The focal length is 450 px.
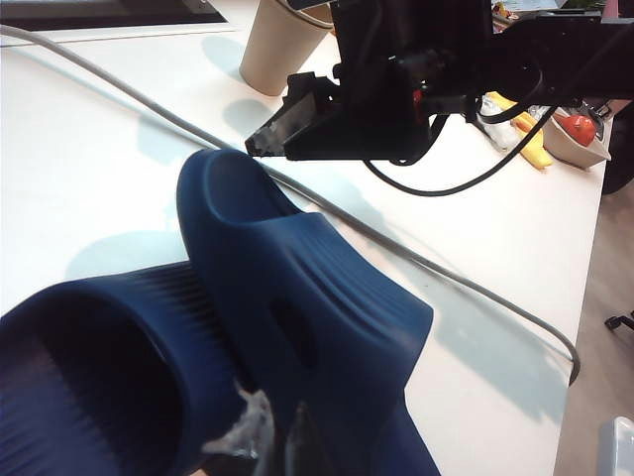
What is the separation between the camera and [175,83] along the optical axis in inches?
16.76

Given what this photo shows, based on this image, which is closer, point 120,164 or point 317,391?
point 317,391

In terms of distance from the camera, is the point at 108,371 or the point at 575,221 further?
the point at 575,221

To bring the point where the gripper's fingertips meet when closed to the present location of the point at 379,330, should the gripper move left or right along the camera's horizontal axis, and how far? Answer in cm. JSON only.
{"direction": "right", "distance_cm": 3.4}

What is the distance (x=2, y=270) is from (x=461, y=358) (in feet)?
1.16

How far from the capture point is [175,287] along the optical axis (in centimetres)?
22.6

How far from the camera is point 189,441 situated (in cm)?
18.5

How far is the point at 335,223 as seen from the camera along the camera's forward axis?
16.85 inches

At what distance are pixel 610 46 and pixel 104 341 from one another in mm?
343

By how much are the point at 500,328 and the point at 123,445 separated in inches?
14.76

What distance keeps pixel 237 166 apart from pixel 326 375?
0.12 meters

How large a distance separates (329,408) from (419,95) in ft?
0.61

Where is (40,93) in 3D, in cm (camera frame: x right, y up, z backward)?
(-21.2, 10.8, -33.5)

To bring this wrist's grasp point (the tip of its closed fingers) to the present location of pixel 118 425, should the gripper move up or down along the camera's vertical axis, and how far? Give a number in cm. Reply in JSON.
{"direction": "down", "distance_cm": 5.1}

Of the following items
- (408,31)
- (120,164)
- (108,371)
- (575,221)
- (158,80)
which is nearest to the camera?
(108,371)

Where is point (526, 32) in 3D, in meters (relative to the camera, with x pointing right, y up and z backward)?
(0.132, 0.135, -0.296)

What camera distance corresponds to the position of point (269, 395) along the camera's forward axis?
0.22 metres

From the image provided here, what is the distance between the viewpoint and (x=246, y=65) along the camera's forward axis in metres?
0.48

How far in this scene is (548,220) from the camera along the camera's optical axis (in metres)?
0.70

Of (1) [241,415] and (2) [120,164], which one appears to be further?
(2) [120,164]

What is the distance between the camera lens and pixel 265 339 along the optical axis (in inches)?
8.31

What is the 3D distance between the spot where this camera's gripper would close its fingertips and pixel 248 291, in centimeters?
11.7

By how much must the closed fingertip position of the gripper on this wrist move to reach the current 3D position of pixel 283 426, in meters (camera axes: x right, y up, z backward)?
(-0.011, -0.053, -0.124)

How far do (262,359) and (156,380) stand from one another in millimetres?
68

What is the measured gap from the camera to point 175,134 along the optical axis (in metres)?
0.39

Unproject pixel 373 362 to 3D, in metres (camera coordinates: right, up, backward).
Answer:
(0.022, -0.055, -0.200)

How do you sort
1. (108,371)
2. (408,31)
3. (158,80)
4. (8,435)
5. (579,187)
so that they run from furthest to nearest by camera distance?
(579,187) → (158,80) → (408,31) → (108,371) → (8,435)
